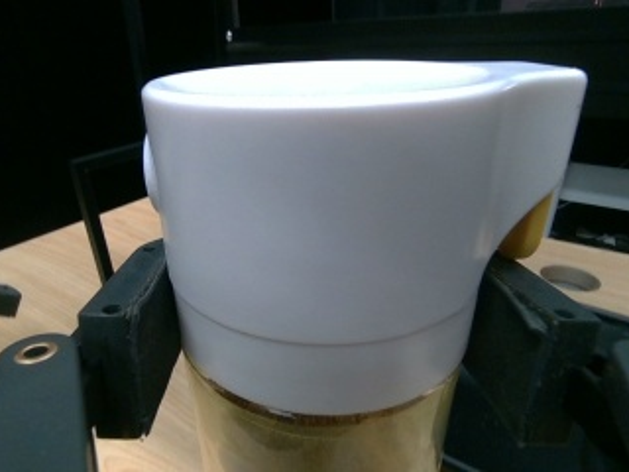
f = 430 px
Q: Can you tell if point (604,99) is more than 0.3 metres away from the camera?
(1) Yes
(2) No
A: (2) No
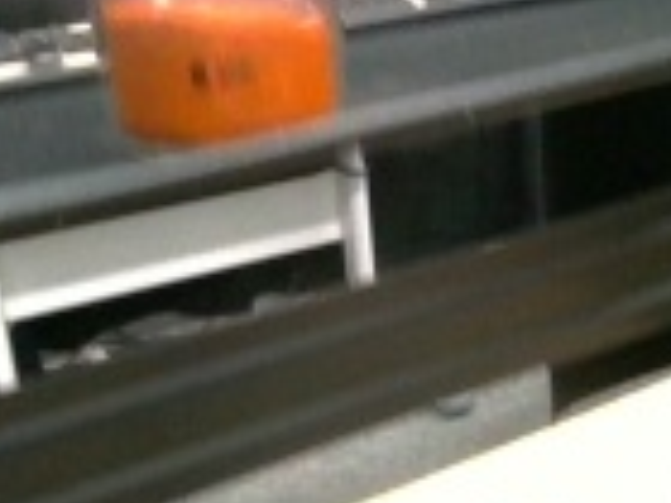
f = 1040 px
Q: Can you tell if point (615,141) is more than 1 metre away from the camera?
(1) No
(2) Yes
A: (2) Yes
